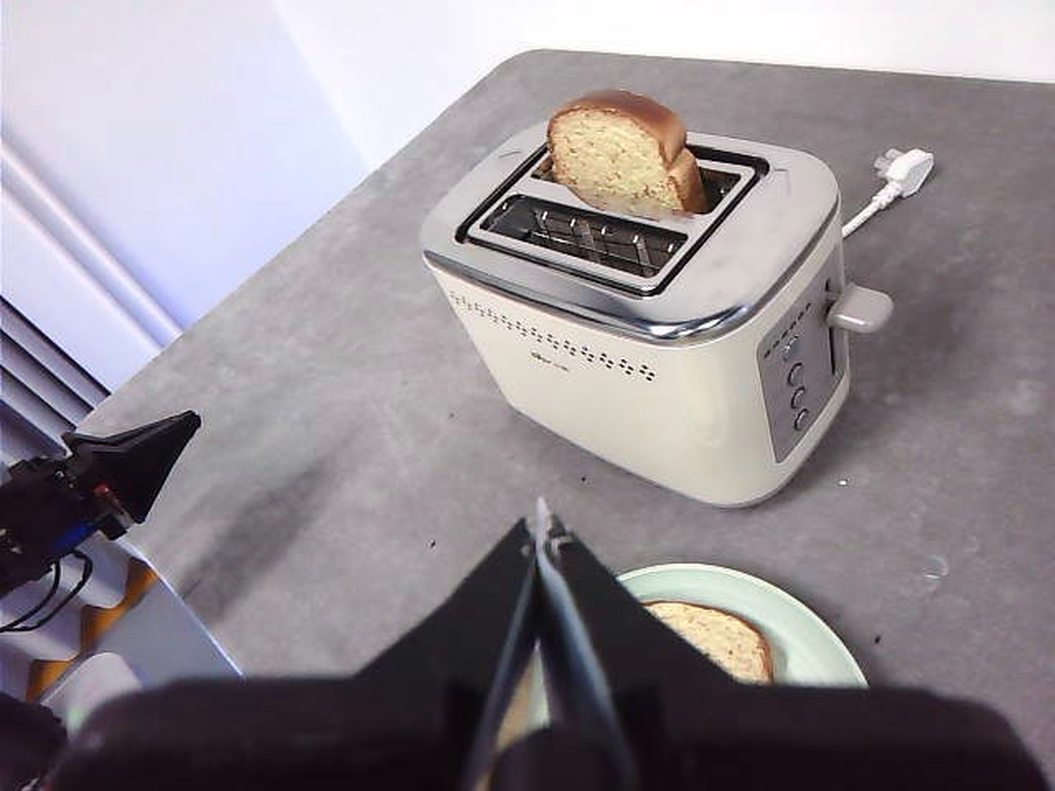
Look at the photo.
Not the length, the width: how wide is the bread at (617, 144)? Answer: Approximately 6.5 cm
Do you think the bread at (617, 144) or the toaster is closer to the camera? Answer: The toaster
